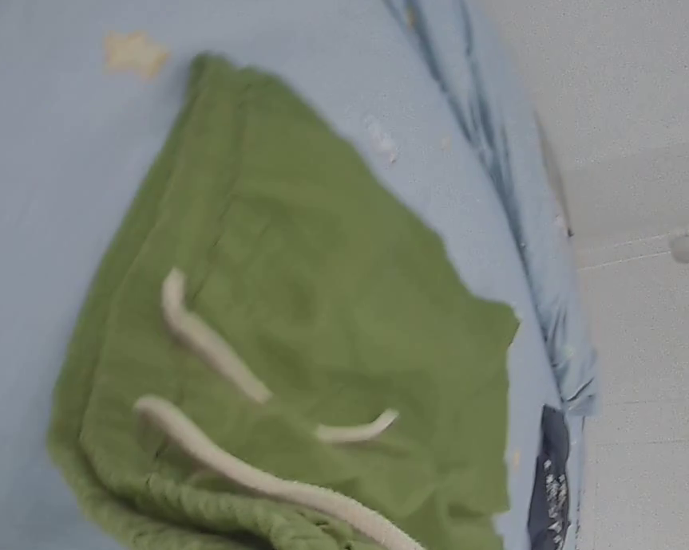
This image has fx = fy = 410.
The distance between the lens and the surface at 18,338 is 4.7 inches.
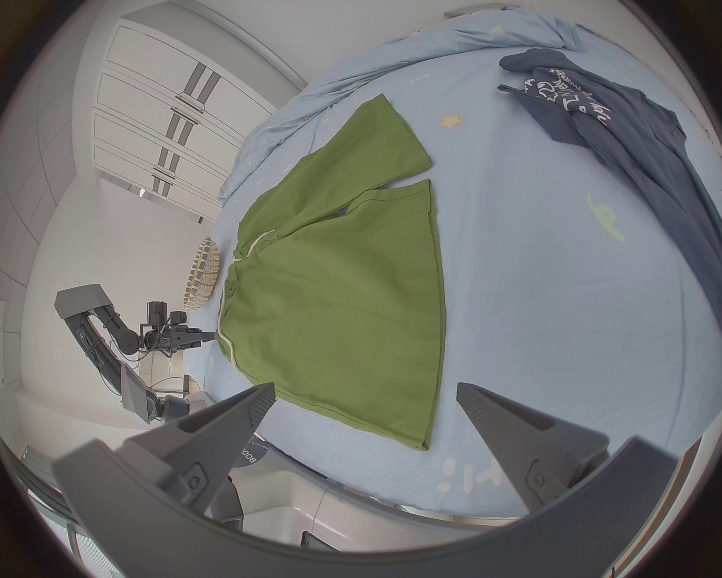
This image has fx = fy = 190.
The distance between the lens and the surface at 311,450 is 7.7 inches.
